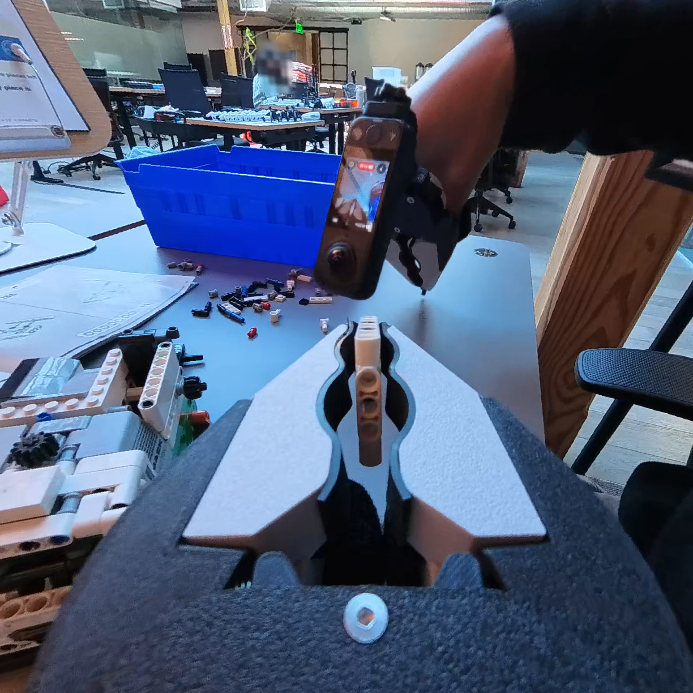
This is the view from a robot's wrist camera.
Of the pair the spot at pixel 561,235 and the tan beam at 368,384, the one farther out is the spot at pixel 561,235.
Along the camera's viewing axis, the blue bin at 230,203 is 0.447 meters out.
The camera is separated from the table at 468,323 by 0.360 meters.
As the crow flies, the spot at pixel 650,421 to the table at 468,323 is 1.397 meters.
